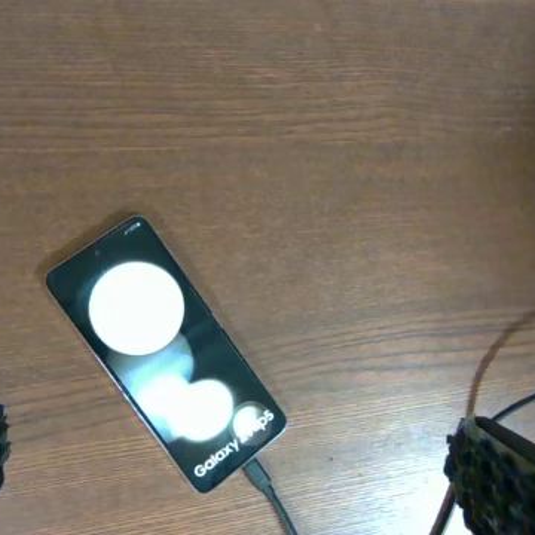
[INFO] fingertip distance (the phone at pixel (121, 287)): 20.7 centimeters.
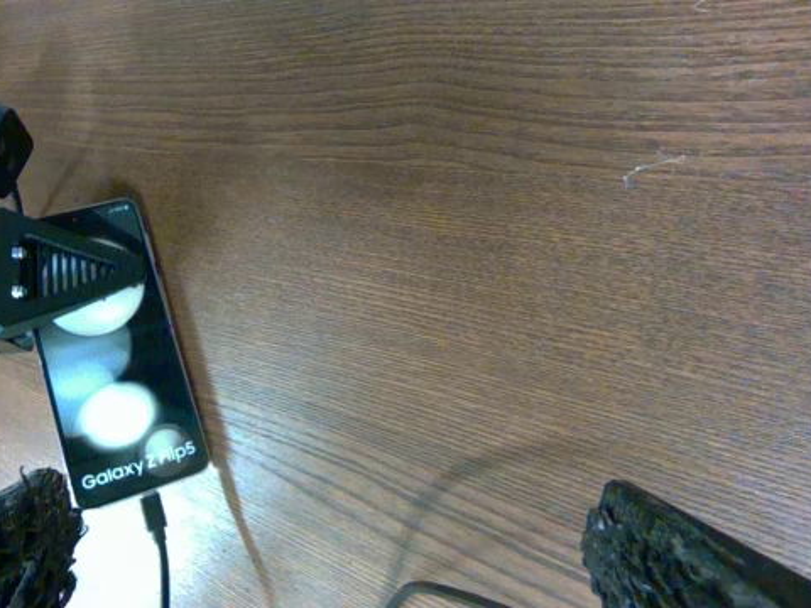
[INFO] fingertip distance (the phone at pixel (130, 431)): 24.2 centimeters.
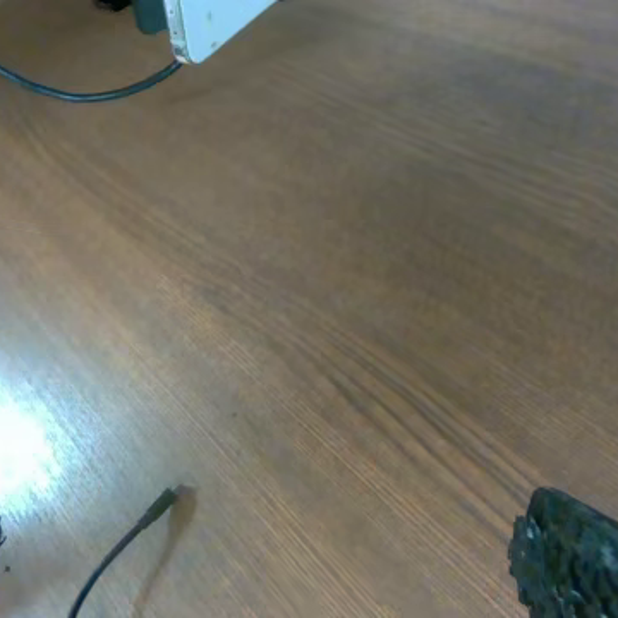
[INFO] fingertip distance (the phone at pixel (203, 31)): 17.7 centimeters.
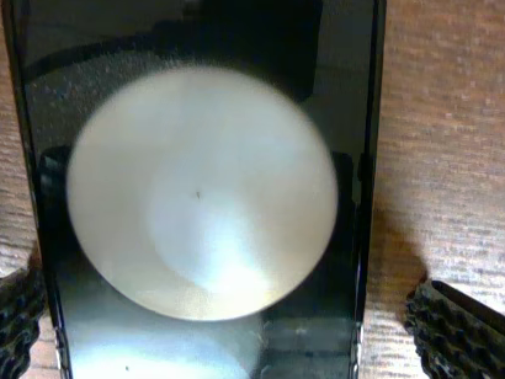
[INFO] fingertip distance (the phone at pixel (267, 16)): 6.4 centimeters.
